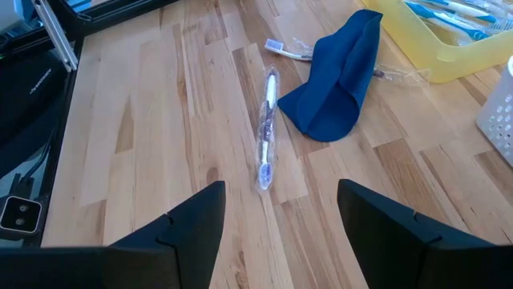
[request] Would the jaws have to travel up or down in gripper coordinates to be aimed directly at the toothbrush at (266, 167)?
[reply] down
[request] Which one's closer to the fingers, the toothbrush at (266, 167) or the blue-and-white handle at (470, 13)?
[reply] toothbrush
